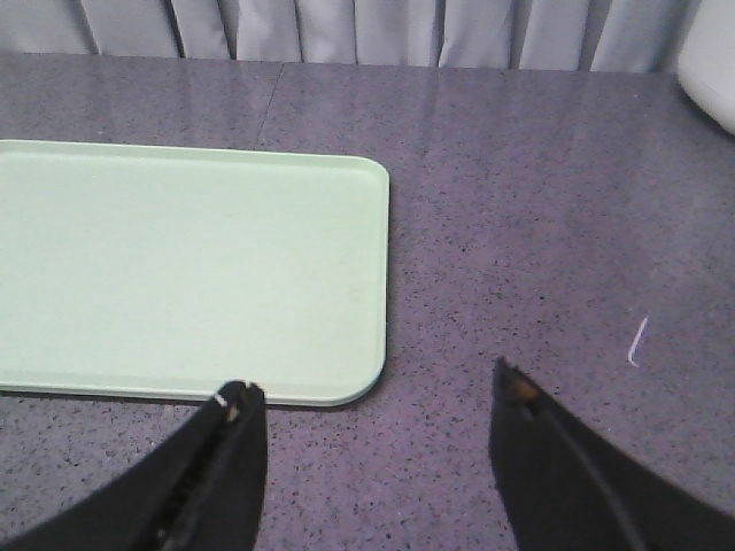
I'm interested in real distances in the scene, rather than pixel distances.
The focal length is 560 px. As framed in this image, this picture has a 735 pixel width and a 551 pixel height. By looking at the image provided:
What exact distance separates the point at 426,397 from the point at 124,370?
178mm

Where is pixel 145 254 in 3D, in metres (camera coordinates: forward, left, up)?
(0.409, 0.157, 0.006)

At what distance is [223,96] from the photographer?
61.5cm

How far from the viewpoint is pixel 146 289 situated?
383 millimetres

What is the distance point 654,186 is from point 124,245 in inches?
17.30

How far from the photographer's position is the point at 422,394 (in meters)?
0.33

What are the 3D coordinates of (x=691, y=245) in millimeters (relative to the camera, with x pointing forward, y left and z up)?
(436, -251, 13)

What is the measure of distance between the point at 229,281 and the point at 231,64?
0.39 metres

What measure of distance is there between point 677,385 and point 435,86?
16.73 inches

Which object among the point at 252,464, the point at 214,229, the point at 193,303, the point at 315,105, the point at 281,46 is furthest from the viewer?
the point at 281,46

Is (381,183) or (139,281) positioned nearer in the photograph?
(139,281)

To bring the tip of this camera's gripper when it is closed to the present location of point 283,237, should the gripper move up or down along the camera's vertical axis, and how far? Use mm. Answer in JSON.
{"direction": "up", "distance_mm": 51}

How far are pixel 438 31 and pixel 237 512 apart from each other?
66.2 centimetres

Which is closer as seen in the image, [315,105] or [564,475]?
[564,475]

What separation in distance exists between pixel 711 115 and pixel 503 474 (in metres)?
0.59

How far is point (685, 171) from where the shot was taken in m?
0.52

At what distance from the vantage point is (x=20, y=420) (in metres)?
0.31

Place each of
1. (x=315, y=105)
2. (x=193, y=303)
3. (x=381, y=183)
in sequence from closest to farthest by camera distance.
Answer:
(x=193, y=303) → (x=381, y=183) → (x=315, y=105)

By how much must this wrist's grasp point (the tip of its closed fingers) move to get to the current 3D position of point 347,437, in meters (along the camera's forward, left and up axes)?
(0.190, 0.012, -0.063)

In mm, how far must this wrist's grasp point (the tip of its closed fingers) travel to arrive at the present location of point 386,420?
206

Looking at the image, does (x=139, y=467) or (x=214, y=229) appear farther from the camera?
(x=214, y=229)

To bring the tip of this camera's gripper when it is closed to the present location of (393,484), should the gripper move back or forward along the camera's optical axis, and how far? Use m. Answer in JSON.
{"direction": "forward", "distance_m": 0.170}

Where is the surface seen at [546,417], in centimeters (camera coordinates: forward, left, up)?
(9.2, -2.9, -2.5)

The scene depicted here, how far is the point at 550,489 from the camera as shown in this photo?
83 mm

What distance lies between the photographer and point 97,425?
31.0 centimetres

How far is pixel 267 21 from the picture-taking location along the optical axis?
675 mm

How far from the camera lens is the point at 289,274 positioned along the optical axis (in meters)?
0.40
